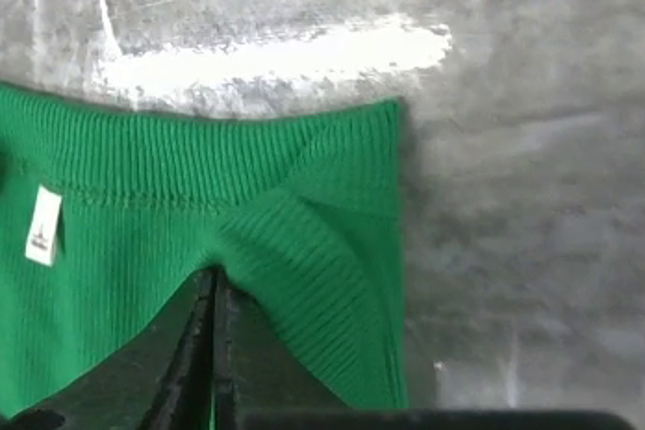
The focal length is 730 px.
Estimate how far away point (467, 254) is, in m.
0.15
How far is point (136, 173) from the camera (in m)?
0.17
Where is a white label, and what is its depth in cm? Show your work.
Position in the image: (41, 225)
Edge pixels: (37, 264), (52, 191)
Size in pixels = √((52 - 37)² + (264 - 191)²) = 75 px
Physical size ≈ 1.9 cm
Distance = focal length · physical size / size in pixels = 730 · 1.9 / 75 = 18.5 cm
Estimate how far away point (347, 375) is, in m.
0.13
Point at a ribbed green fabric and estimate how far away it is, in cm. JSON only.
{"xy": [115, 256], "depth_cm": 17.5}
